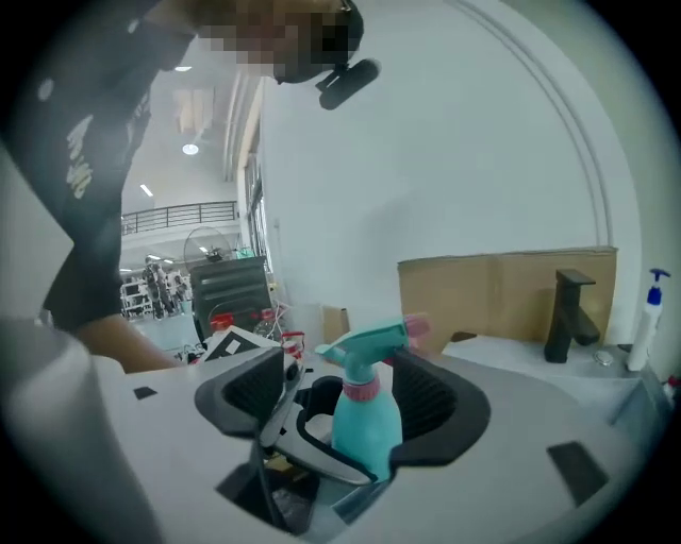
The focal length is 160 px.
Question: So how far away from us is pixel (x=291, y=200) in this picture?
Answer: 1225 millimetres

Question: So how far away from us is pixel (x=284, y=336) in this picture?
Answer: 698 millimetres

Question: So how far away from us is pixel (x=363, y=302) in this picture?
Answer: 739 millimetres

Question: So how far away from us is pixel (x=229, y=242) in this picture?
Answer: 5340 millimetres

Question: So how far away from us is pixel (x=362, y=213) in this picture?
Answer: 652 millimetres

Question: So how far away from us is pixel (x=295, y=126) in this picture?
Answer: 1005 millimetres

